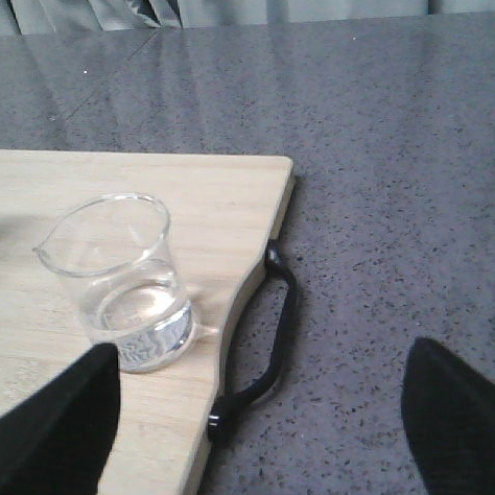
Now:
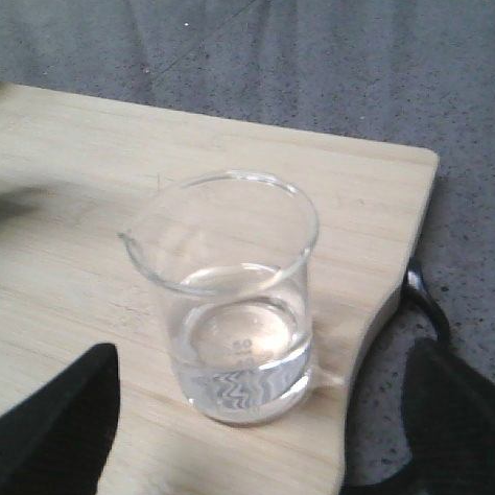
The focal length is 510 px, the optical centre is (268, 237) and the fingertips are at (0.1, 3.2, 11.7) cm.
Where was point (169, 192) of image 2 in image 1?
[68, 218]
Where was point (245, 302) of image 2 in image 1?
[139, 287]
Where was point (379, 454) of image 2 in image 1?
[251, 377]
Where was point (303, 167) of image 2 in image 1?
[188, 183]
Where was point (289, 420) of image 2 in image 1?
[180, 362]
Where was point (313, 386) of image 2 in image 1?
[197, 338]
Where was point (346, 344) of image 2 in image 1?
[220, 306]
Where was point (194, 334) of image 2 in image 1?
[103, 315]
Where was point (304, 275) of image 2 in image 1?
[167, 253]
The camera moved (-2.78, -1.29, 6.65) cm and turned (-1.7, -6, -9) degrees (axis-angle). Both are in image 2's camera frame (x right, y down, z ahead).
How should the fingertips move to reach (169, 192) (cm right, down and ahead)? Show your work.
Same point in image 1: (68, 218)
Lens distortion: small
With the camera's turn undone = (68, 218) rotated by (1.7, 6, 9) degrees = (133, 178)
Shift in x = 133 − 169 = -36 px
Pixels from centre = 133 − 268 = -135 px
Depth = (focal length × move right − pixels from centre × move ahead) ÷ shift = (510 × (-2.78) − (-135) × 6.65) ÷ (-36) = (-1417.8 − (-897.75)) ÷ (-36) = -520.05 ÷ (-36) = 14.4 cm
Right of the camera = (x − centre x) × depth ÷ focal length = (169 − 268) × 14.4 ÷ 510 = -2.8 cm
Down from the camera = (y − centre y) × depth ÷ focal length = (192 − 237) × 14.4 ÷ 510 = -1.3 cm
Offset = (right, down, depth) − fingertips = (-2.8, -1.3, 14.4) − (0.1, 3.2, 11.7) = (-2.9, -4.5, 2.7) cm
Between the fingers? no
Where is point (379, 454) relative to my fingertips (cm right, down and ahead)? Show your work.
Same point in image 1: (251, 377)
Lens distortion: small
With the camera's turn undone = (251, 377) rotated by (1.7, 6, 9) degrees = (284, 361)
Shift in x = 284 − 379 = -95 px
Pixels from centre = 284 − 268 = 16 px
Depth = (focal length × move right − pixels from centre × move ahead) ÷ shift = (510 × (-2.78) − 16 × 6.65) ÷ (-95) = (-1417.8 − 106.4) ÷ (-95) = -1524.2 ÷ (-95) = 16.0 cm
Right of the camera = (x − centre x) × depth ÷ focal length = (379 − 268) × 16.0 ÷ 510 = 3.5 cm
Down from the camera = (y − centre y) × depth ÷ focal length = (454 − 237) × 16.0 ÷ 510 = 6.8 cm
Offset = (right, down, depth) − fingertips = (3.5, 6.8, 16.0) − (0.1, 3.2, 11.7) = (3.4, 3.6, 4.3) cm
Between the fingers? no
